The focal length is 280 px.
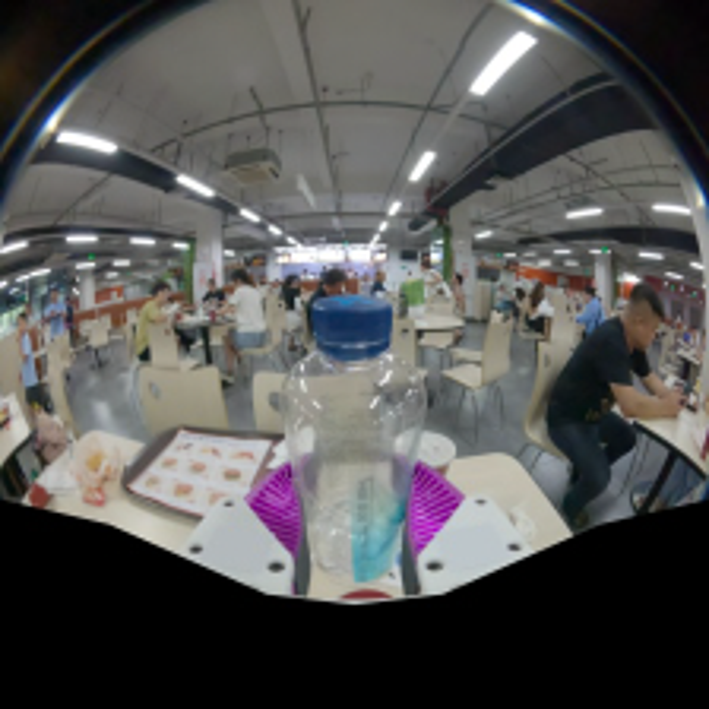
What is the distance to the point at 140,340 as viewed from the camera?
7.647 feet

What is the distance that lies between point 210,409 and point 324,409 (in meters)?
0.846

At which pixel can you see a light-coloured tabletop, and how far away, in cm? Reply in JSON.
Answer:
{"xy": [508, 482], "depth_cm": 47.5}

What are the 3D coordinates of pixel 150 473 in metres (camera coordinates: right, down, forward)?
(-0.474, 0.277, 0.452)

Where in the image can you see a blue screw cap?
(352, 330)

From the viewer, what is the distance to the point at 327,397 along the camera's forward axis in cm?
8.0

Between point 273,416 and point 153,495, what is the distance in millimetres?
429

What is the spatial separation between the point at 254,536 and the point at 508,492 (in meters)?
0.555

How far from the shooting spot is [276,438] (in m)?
0.649

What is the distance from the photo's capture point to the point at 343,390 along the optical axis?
0.262 feet

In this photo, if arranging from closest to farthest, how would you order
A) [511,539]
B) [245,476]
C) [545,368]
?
[511,539]
[245,476]
[545,368]

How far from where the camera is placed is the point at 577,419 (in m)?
0.859

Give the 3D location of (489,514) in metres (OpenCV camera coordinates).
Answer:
(0.046, 0.057, 0.076)

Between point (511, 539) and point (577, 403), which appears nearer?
point (511, 539)

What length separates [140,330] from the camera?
2.314m

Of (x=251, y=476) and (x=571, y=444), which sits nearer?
(x=251, y=476)

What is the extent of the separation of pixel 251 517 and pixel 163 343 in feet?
8.334

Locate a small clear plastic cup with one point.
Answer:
(99, 470)

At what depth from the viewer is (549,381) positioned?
3.749 feet

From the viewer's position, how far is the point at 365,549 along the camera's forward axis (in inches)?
3.96
